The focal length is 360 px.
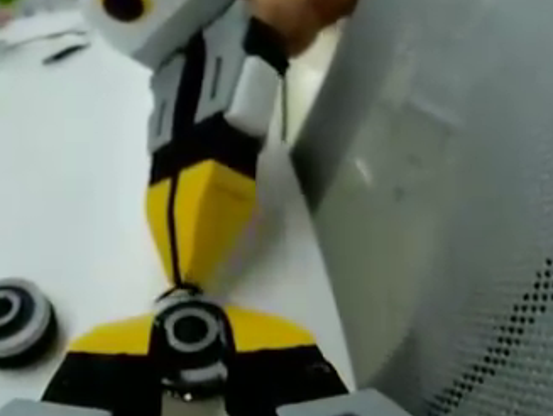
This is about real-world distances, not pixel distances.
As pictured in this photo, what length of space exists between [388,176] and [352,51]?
0.321ft

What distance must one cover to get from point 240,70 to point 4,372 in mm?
166

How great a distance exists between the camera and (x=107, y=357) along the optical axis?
7.7cm

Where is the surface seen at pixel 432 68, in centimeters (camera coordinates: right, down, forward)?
(9.4, -7.3, 18.3)

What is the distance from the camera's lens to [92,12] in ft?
0.479

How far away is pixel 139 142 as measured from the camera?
27.1 centimetres

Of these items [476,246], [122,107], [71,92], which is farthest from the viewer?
[71,92]

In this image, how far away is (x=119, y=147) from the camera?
0.863ft

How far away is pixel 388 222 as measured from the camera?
0.194m

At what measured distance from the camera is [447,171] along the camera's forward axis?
0.166 m

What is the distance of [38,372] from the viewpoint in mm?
113

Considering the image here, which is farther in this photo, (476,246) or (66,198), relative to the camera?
(66,198)

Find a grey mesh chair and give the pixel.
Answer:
(513, 210)

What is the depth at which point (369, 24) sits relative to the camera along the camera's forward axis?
0.734 feet

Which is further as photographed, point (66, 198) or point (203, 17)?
point (66, 198)

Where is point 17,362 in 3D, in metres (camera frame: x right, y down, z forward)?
(-0.097, 0.069, 0.108)

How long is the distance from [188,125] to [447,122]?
0.134 meters

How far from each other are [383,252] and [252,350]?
0.117 metres
